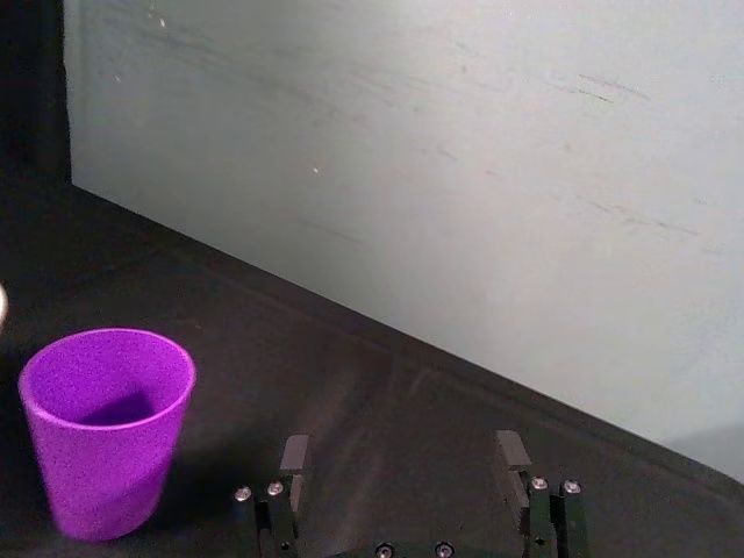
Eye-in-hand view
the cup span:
4 inches
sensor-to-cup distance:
7 inches
